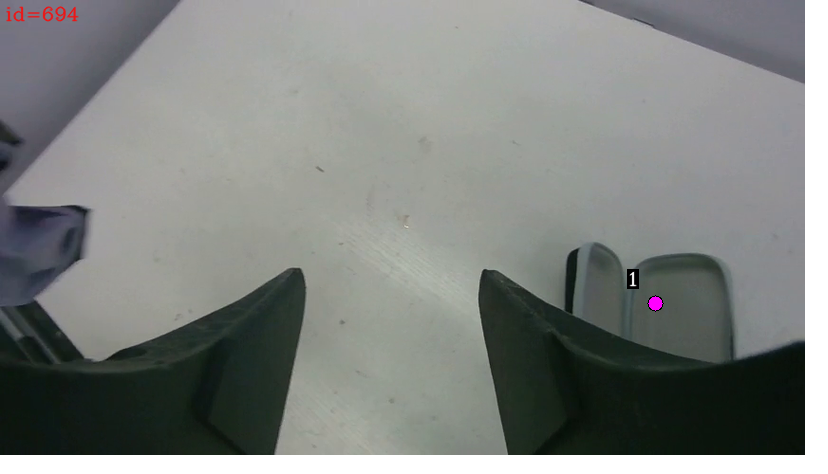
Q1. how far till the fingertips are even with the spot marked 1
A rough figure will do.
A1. 10 centimeters

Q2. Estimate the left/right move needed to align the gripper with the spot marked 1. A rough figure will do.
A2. Right 23 centimeters

